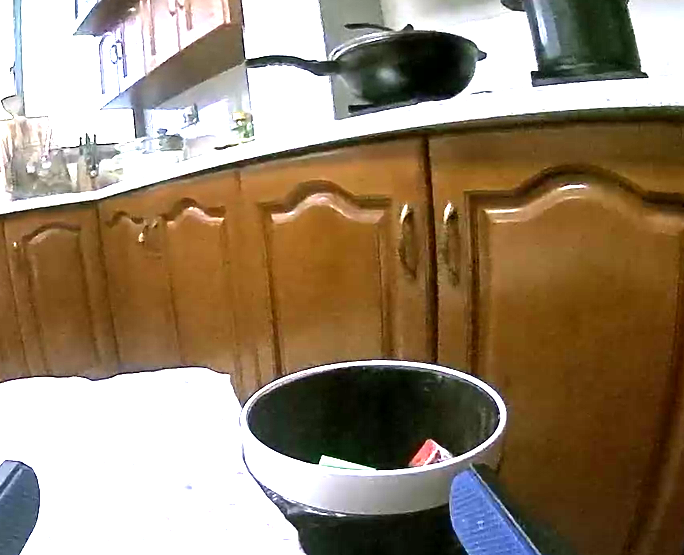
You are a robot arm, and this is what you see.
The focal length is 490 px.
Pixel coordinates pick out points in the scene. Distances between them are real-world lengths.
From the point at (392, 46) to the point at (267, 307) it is 23 inches.
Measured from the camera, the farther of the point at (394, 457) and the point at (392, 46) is the point at (392, 46).
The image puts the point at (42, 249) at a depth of 58 inches.
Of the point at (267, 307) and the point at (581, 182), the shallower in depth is the point at (581, 182).
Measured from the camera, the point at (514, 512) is 4 inches away.
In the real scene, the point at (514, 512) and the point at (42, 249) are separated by 68 inches, point to point.
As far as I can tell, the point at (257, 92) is 55 inches from the camera.
